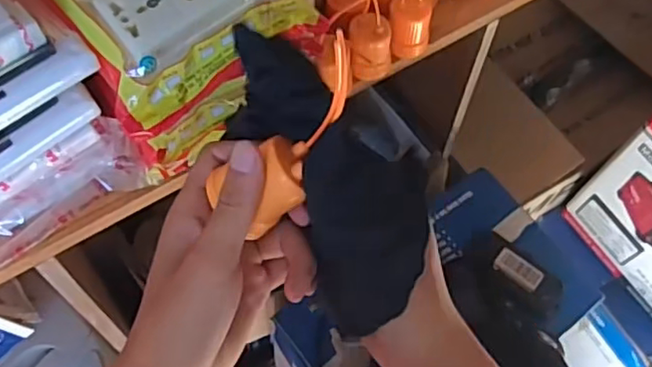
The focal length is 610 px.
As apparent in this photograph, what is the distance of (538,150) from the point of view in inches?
33.04

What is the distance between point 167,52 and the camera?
38.5 cm

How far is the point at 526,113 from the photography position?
839 millimetres

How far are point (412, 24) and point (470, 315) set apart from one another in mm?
289

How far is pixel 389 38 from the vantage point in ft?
1.776

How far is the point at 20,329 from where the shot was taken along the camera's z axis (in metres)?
0.646

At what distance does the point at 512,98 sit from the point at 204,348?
2.130 ft

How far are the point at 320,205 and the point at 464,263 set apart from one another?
40.8 cm

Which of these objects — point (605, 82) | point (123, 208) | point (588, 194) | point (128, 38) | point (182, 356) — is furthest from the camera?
point (605, 82)

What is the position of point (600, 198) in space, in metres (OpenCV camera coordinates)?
(0.362, 0.020, 0.810)

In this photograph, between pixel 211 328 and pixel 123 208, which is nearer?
pixel 211 328

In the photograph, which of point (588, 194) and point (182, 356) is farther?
point (588, 194)

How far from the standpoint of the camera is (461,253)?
68.7 cm

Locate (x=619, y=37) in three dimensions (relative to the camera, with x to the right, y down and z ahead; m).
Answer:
(0.509, -0.254, 1.066)

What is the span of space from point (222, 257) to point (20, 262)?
0.849 ft

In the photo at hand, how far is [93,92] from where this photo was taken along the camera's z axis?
0.416m

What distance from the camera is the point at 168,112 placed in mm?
399

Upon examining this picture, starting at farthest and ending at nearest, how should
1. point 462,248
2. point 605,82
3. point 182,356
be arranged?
point 605,82 > point 462,248 > point 182,356

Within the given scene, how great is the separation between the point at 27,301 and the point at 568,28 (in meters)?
0.927

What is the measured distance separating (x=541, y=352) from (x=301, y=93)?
431mm

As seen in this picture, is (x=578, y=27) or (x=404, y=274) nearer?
(x=404, y=274)

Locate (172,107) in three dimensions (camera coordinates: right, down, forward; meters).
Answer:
(-0.099, -0.049, 0.398)

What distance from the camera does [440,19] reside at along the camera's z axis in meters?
0.627
